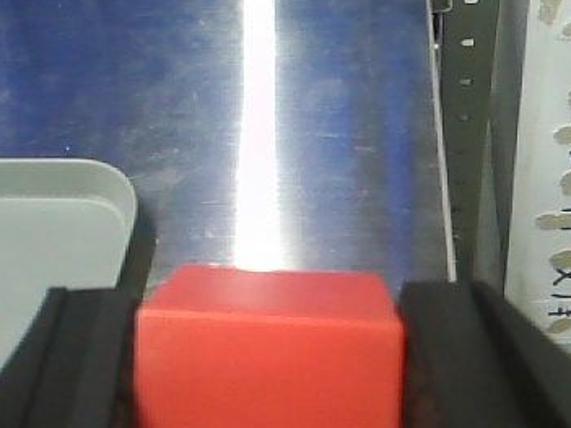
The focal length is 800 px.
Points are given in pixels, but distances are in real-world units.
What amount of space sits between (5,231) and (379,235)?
16.1 centimetres

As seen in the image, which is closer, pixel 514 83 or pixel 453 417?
pixel 453 417

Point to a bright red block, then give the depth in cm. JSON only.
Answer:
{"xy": [269, 393], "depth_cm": 9.8}

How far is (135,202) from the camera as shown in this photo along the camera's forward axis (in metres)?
0.33

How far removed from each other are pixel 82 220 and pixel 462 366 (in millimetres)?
274

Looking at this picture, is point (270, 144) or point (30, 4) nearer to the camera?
point (270, 144)

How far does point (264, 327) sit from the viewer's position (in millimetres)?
97

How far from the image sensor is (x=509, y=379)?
3.74 inches

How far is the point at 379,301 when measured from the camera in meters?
0.11

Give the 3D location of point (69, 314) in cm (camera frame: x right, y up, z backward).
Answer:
(-2.7, -1.3, -10.3)

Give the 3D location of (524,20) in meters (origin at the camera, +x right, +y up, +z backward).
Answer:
(0.237, 0.192, -0.791)

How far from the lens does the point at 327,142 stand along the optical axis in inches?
14.26

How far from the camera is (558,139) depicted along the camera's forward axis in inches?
34.96

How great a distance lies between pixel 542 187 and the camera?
94.4cm

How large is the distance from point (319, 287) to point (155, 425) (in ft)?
0.09

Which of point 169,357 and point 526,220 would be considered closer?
point 169,357

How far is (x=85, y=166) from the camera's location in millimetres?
347

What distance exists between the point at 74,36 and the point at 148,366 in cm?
37.4
